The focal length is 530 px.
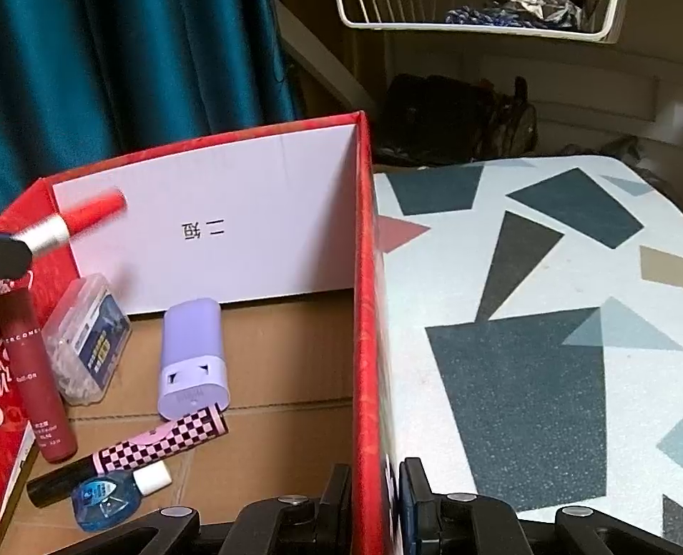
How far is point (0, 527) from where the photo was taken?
21.9 centimetres

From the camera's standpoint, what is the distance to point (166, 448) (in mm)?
258

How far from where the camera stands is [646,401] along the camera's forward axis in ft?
0.824

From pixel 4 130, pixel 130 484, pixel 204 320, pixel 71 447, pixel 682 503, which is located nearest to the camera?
pixel 682 503

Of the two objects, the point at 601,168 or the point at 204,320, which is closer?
the point at 204,320

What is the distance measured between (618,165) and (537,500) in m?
0.426

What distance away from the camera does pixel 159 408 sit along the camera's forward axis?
0.899 ft

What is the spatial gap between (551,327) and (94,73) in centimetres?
51.1

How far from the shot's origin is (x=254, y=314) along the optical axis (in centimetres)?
35.1

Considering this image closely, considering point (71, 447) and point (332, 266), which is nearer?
point (71, 447)

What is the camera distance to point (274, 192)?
32.1cm

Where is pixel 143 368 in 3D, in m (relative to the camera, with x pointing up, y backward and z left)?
(-0.055, -0.324, 0.127)

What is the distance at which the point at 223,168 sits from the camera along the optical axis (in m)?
0.316

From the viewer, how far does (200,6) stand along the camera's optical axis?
554 mm

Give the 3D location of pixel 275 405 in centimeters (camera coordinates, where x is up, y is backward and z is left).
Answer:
(-6.9, -28.4, 3.6)

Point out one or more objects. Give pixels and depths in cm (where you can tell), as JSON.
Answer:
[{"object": "small blue bottle", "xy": [108, 493], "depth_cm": 23.0}, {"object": "checkered pink stick", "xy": [163, 443], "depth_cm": 25.9}, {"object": "lilac container", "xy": [192, 357], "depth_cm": 29.2}, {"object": "teal curtain", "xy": [76, 6], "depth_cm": 46.1}, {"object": "clear case", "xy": [86, 335]}, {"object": "dark red tube", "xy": [33, 371], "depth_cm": 25.6}]

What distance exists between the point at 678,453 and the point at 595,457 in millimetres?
46

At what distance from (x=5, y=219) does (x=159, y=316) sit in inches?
5.23
